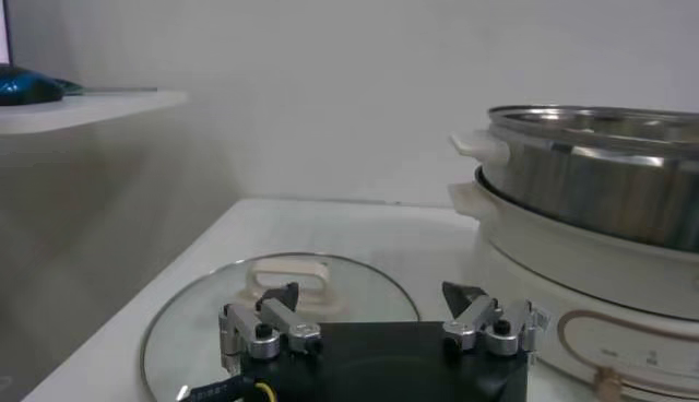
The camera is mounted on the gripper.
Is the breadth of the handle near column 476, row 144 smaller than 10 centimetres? yes
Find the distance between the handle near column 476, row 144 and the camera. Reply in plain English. Depth: 34.5 centimetres.
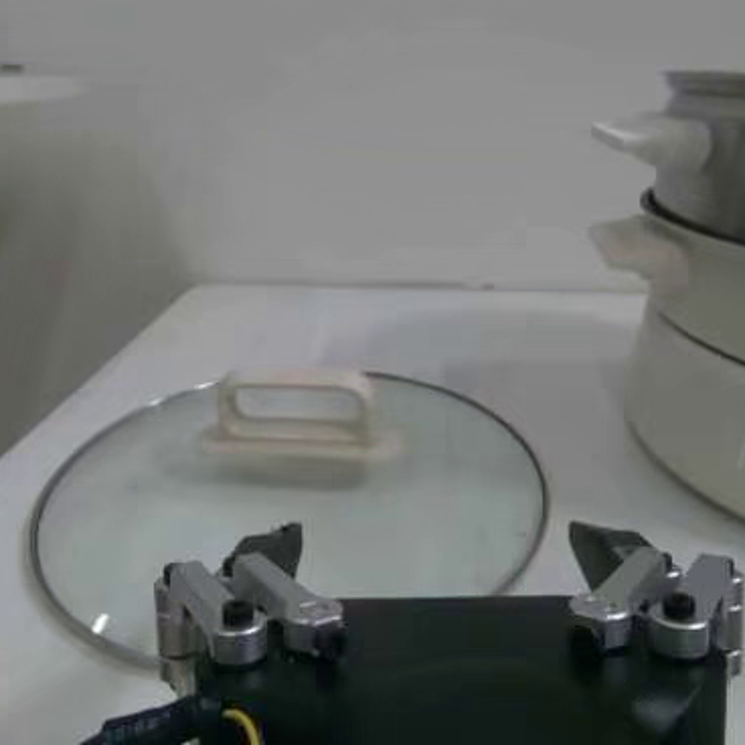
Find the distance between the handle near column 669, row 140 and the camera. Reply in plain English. Depth: 32.8 centimetres.
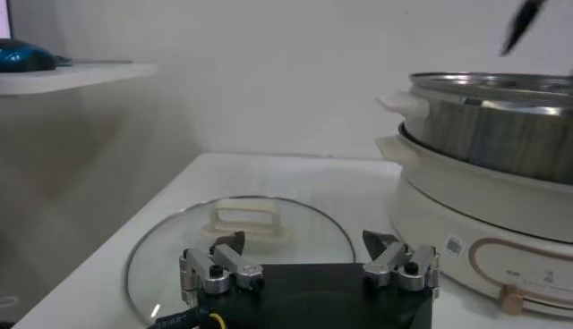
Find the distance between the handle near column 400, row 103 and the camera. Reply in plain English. Depth: 33.9 centimetres.
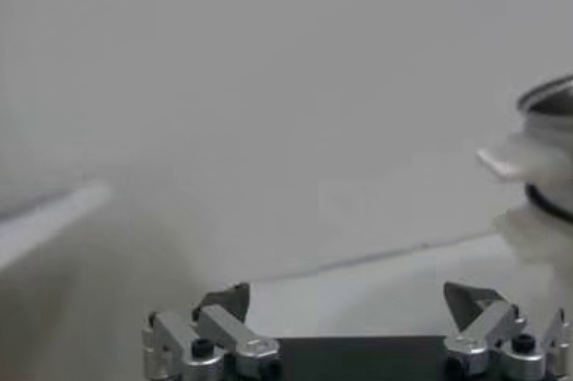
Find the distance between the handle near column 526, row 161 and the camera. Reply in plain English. Depth: 32.3 centimetres.
